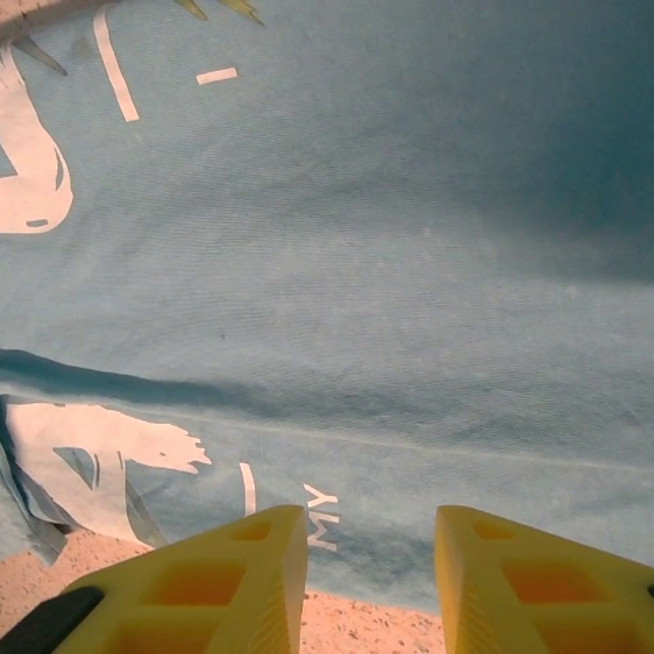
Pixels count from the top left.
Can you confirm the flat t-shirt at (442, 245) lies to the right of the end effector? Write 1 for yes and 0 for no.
1
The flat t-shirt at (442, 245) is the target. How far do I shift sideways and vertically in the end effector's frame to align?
right 1.9 centimetres, then up 3.1 centimetres
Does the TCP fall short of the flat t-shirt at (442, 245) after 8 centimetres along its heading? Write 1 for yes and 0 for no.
0
